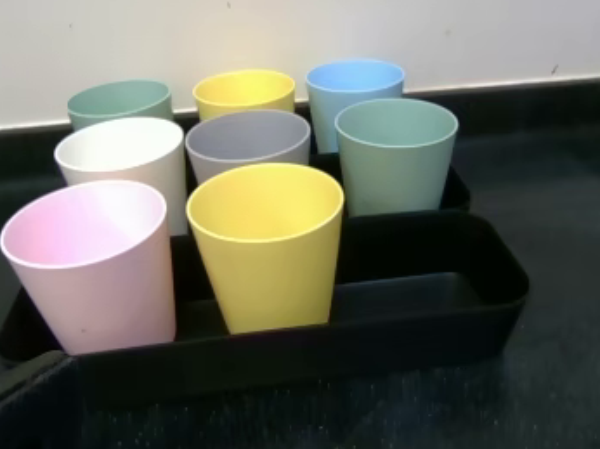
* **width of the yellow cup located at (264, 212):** 0.06 meters
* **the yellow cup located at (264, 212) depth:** 0.30 meters
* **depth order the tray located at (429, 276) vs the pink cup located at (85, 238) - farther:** the tray
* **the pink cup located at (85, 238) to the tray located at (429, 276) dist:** 0.20 meters
